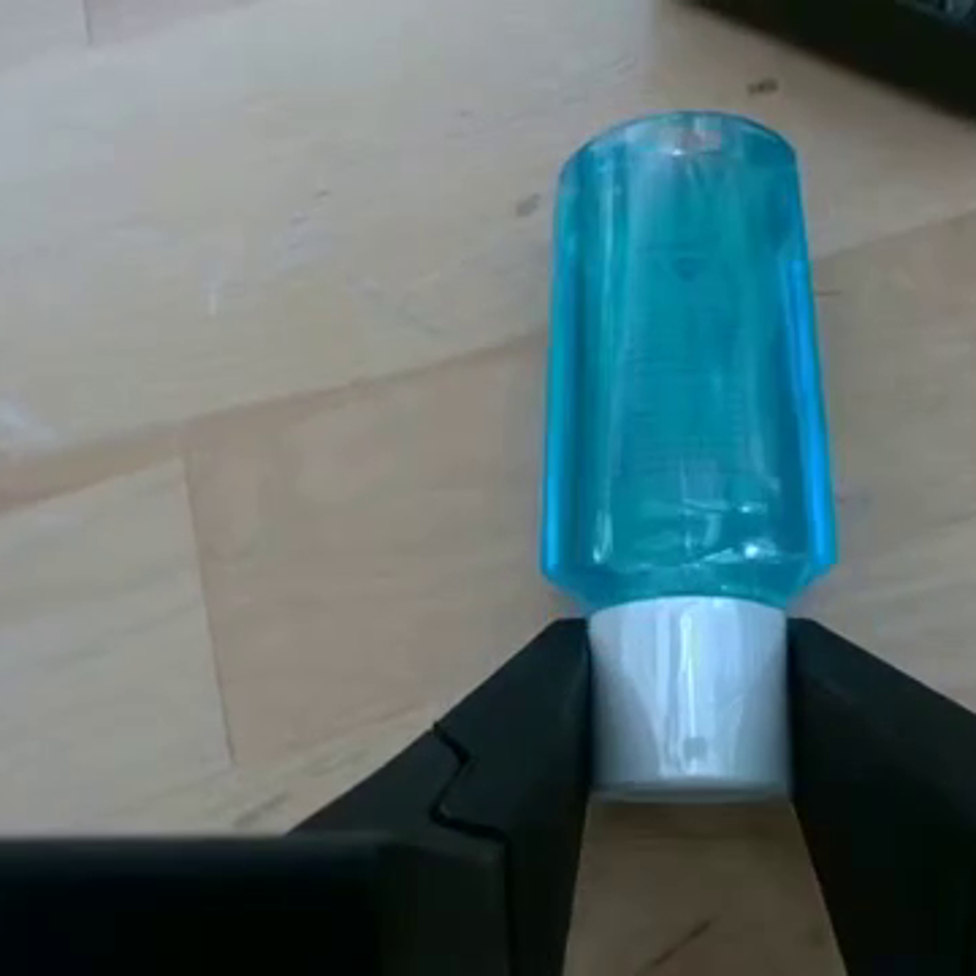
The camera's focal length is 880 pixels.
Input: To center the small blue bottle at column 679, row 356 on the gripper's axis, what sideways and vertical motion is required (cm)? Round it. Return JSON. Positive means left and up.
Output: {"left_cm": 0, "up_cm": 4}
